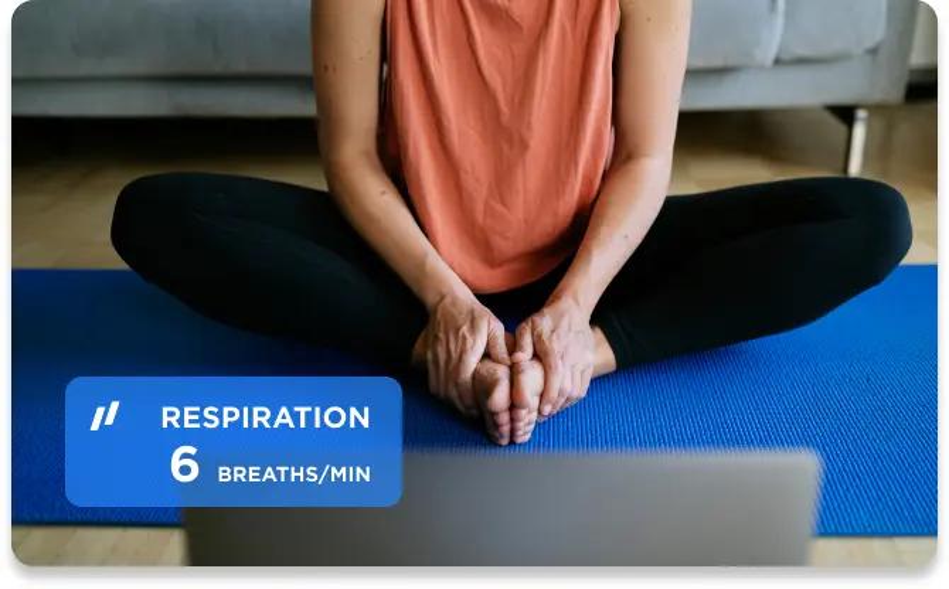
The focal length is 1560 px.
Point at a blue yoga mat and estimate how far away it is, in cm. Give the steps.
Position in the image: (643, 408)
Endpoints: (13, 373), (934, 408)
Size in pixels = √((934 − 13)² + (408 − 373)²) = 922 px
Physical size ≈ 99.1 cm
Depth = focal length × physical size ÷ size in pixels = 1560 × 99.1 ÷ 922 = 167.7 cm
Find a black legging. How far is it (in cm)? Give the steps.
Position in the image: (639, 309)
Endpoints: (123, 258), (894, 264)
Size in pixels = √((894 − 123)² + (264 − 258)²) = 771 px
Physical size ≈ 82.5 cm
Depth = focal length × physical size ÷ size in pixels = 1560 × 82.5 ÷ 771 = 166.9 cm
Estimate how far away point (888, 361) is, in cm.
174.1
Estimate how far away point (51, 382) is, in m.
1.689
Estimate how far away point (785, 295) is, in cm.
165.4
